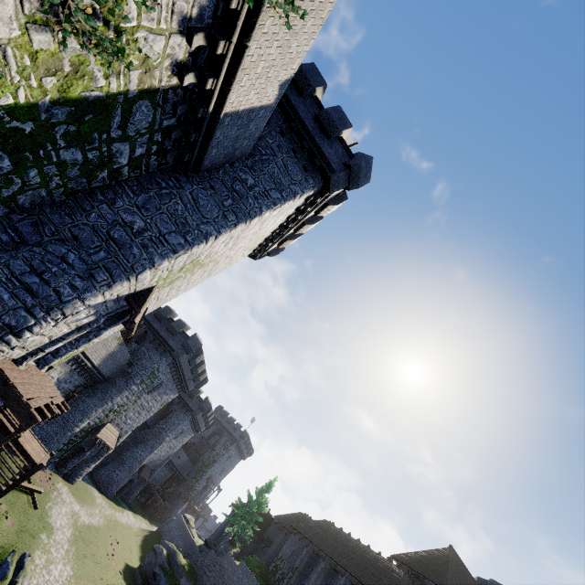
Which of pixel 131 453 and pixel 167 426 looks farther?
pixel 167 426

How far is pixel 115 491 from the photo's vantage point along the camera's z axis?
39969 mm

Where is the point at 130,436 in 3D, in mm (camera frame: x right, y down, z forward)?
(-23713, 21041, 42750)

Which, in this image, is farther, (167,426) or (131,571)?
(167,426)

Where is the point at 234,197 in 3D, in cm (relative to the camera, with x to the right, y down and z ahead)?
(-234, -382, 1181)

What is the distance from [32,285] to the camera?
7.64m

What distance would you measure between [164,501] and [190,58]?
227 ft

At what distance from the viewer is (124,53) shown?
19.5ft

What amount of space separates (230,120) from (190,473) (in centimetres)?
7337

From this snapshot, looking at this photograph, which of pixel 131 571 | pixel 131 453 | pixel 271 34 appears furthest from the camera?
pixel 131 453

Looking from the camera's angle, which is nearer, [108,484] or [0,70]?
[0,70]

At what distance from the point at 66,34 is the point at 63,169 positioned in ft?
12.5

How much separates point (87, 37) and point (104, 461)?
51.3 m

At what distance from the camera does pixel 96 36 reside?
5113 mm

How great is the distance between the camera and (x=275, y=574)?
1241 inches

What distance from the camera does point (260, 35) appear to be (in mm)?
6973

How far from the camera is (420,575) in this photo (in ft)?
104

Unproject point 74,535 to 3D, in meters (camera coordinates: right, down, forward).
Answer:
(-17.57, 19.56, 23.58)

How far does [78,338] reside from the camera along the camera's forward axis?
43.5 ft

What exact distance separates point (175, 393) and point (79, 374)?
595 inches

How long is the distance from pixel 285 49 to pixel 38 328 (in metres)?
10.1

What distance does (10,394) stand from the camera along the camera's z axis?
313 inches

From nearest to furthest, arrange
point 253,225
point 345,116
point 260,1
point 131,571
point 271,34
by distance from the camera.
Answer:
point 260,1 → point 271,34 → point 253,225 → point 345,116 → point 131,571
